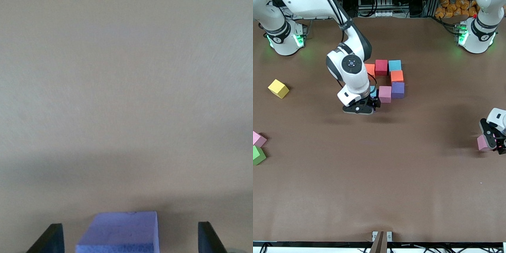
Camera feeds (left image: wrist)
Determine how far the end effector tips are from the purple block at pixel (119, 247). 1.8 cm
